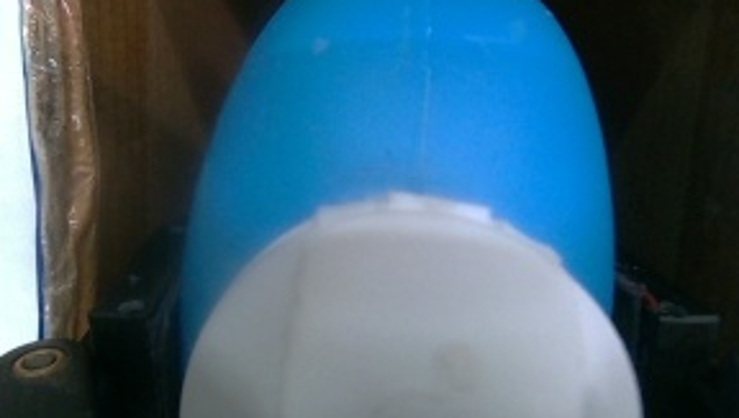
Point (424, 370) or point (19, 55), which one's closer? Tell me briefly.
The nearer to the camera, of point (19, 55) and point (424, 370), is point (424, 370).
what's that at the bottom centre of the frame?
a rounded white cap
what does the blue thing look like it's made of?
plastic, by the look of it
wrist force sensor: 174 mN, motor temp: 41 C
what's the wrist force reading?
174 mN
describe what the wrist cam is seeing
A close-up, slightly blurry view of a blue plastic container with a large white cap, with black gripper-like parts on both sides and a brown surface behind.
